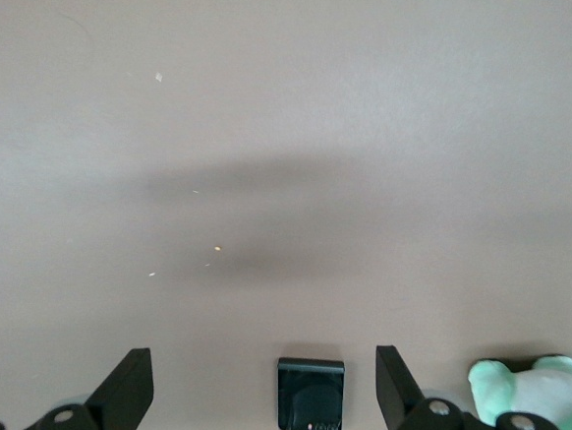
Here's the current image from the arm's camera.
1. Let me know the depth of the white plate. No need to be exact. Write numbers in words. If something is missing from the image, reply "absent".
absent
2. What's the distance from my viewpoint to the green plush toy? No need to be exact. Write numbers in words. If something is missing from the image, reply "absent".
thirty-three centimetres
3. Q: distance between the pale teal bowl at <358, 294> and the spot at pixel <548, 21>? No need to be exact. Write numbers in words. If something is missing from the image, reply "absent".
absent
